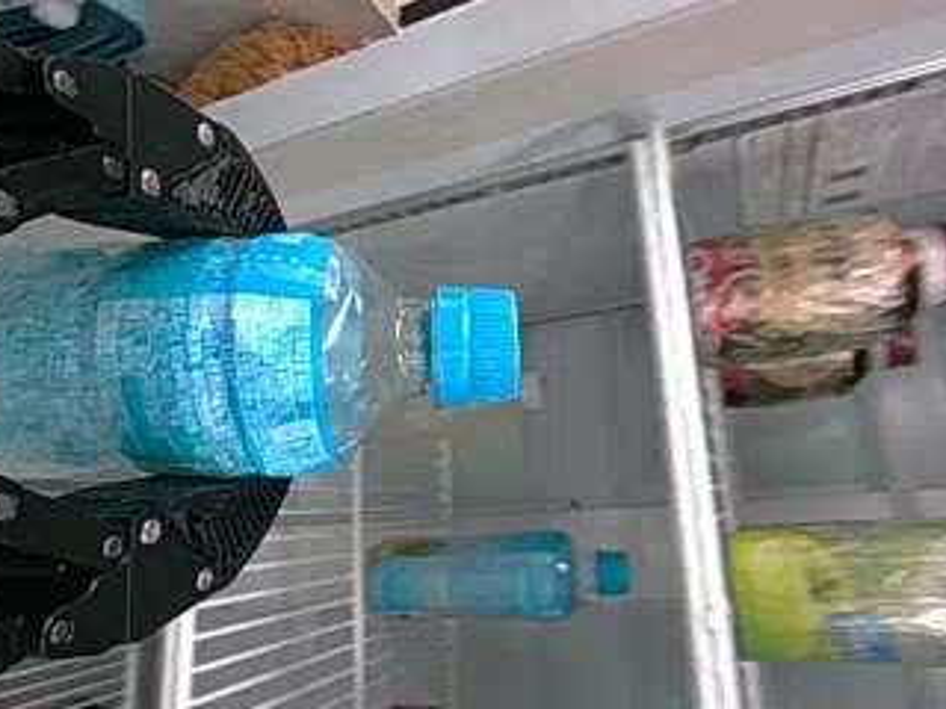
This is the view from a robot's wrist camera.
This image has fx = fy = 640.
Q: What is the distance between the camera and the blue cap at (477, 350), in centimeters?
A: 17.2 centimeters
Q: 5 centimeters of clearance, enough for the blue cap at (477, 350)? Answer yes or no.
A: yes
